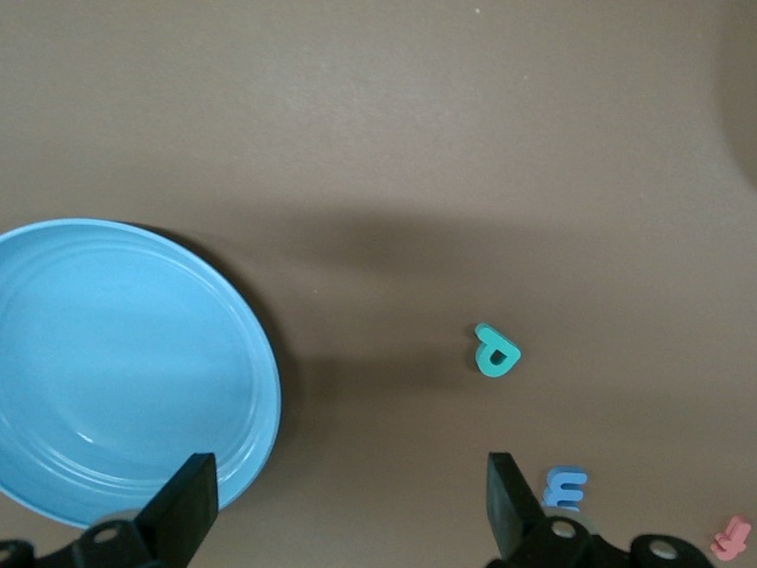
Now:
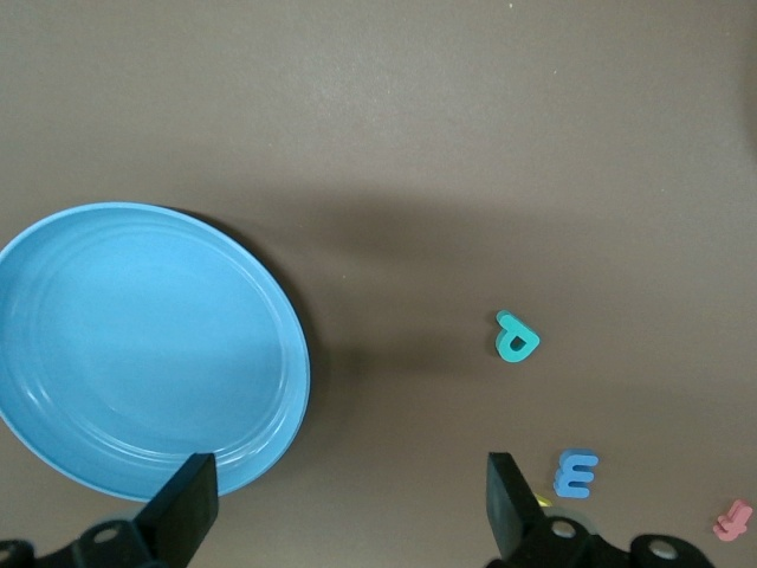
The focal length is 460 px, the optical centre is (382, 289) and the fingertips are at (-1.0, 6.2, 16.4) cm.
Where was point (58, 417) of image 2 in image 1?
[18, 443]
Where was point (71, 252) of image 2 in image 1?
[31, 271]
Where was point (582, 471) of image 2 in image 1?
[571, 489]
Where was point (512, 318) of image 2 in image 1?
[491, 331]
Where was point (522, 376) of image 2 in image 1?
[503, 392]
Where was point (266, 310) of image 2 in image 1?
[235, 328]
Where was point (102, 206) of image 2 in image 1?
[61, 223]
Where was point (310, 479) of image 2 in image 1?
[286, 504]
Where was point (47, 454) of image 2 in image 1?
[5, 484]
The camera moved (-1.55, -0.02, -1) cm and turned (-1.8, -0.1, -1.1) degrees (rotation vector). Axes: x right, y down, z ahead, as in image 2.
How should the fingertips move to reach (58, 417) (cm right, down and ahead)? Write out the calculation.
Same point in image 1: (18, 443)
Lens distortion: small
Corrected for the turn = (18, 443) rotated by (1.8, 0.1, 1.1) degrees = (20, 420)
Disparity in x = 20 - 58 = -38 px
Pixels from centre = 20 - 382 = -362 px
Depth = (focal length · move right - pixels from centre · move ahead) / disparity = (460 · (-1.55) - (-362) · (-1)) / (-38) = (-713 - 362) / (-38) = -1075 / (-38) = 28.3 cm
Right of the camera ≈ -20.1 cm
Down from the camera ≈ 8.0 cm
From the fingertips = (right, down, depth) - fingertips = (-20.1, 8.0, 28.3) - (-1.0, 6.2, 16.4) = (-19.1, 1.8, 11.9) cm
Between the fingers? no
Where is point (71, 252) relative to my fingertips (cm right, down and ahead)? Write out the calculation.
Same point in image 1: (31, 271)
Lens distortion: small
Corrected for the turn = (31, 271) rotated by (1.8, 0.1, 1.1) degrees = (32, 250)
Disparity in x = 32 - 71 = -39 px
Pixels from centre = 32 - 382 = -350 px
Depth = (focal length · move right - pixels from centre · move ahead) / disparity = (460 · (-1.55) - (-350) · (-1)) / (-39) = (-713 - 350) / (-39) = -1063 / (-39) = 27.3 cm
Right of the camera ≈ -18.7 cm
Down from the camera ≈ -2.2 cm
From the fingertips = (right, down, depth) - fingertips = (-18.7, -2.2, 27.3) - (-1.0, 6.2, 16.4) = (-17.7, -8.4, 10.9) cm
Between the fingers? no
